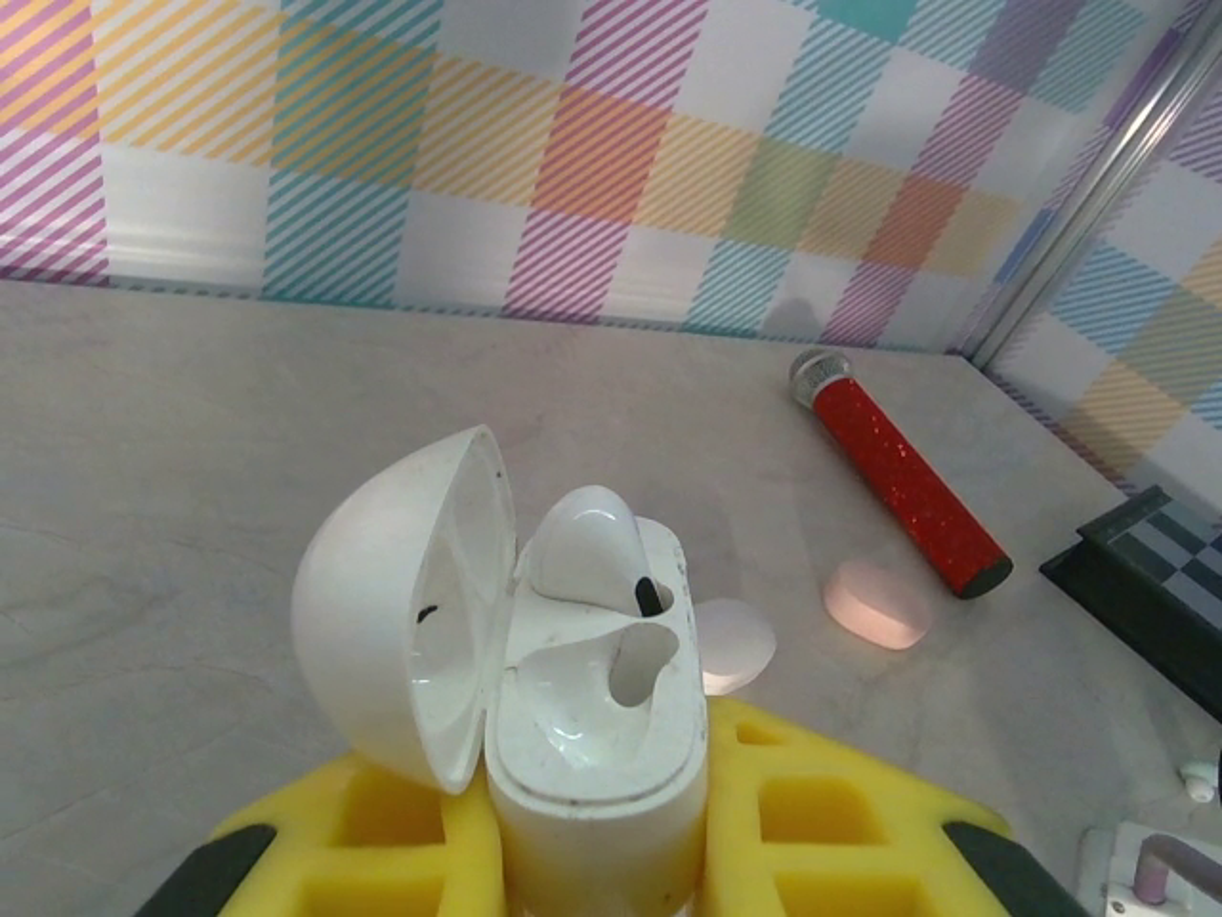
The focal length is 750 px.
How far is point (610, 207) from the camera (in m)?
0.572
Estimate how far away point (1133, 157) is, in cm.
73.6
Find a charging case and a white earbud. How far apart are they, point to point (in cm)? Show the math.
Charging case: pixel (434, 658), depth ~ 6.6 cm
White earbud: pixel (587, 553), depth ~ 8.1 cm
Difference across the image ~ 1.5 cm
Depth difference = 8.1 - 6.6 = 1.5 cm
Straight-line distance = sqrt(difference across the image**2 + depth difference**2) = sqrt(1.5**2 + 1.5**2) = 2.1 cm
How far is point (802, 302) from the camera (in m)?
0.729
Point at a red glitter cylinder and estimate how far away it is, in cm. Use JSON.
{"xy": [965, 554], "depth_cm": 47.5}
